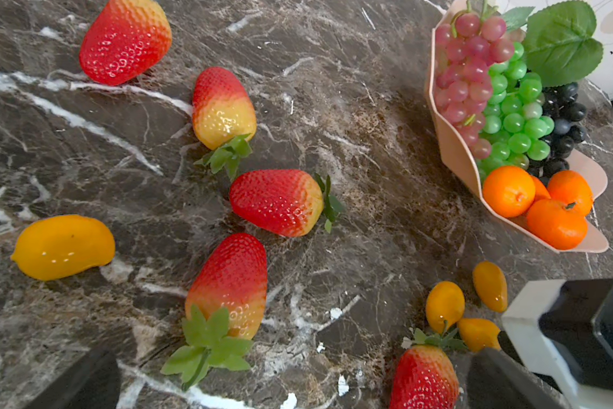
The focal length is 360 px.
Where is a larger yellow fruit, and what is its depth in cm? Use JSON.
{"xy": [63, 246], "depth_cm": 16.1}
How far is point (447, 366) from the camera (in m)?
0.234
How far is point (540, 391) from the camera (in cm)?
7.6
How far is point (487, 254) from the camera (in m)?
0.345
